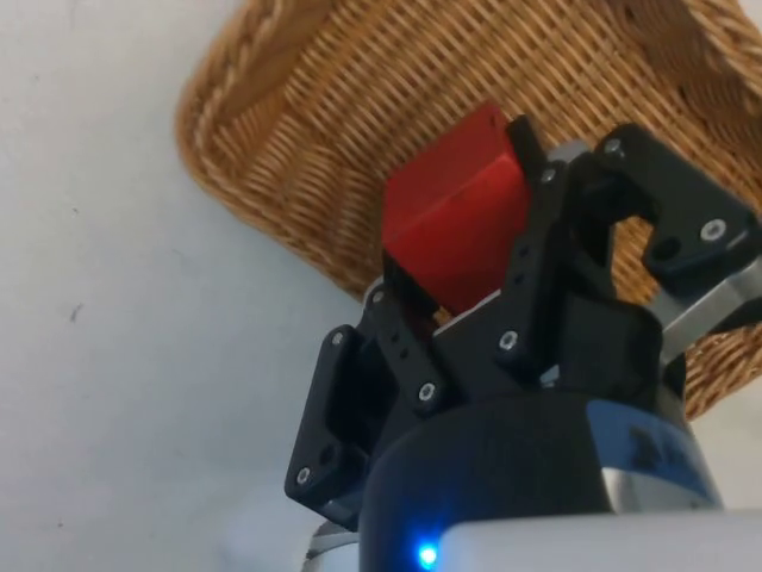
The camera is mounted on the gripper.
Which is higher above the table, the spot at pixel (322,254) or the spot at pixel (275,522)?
Of the spot at pixel (322,254) and the spot at pixel (275,522), the spot at pixel (322,254) is higher.

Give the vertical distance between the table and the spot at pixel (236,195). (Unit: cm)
Measured up from the table, the spot at pixel (236,195) is at 6.5 centimetres.

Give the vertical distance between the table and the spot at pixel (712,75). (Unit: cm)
The spot at pixel (712,75) is 3.6 centimetres above the table.

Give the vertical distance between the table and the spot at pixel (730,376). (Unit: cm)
The spot at pixel (730,376) is 5.1 centimetres above the table.

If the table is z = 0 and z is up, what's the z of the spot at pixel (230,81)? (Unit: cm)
The spot at pixel (230,81) is 6.3 centimetres above the table.

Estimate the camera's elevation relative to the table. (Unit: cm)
The camera is 32.9 centimetres above the table.

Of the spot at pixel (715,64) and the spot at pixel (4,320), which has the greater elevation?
The one that's higher is the spot at pixel (715,64).

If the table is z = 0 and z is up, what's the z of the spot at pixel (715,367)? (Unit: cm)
Measured up from the table, the spot at pixel (715,367) is at 4.7 centimetres.

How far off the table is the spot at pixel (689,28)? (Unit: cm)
The spot at pixel (689,28) is 4.2 centimetres above the table.

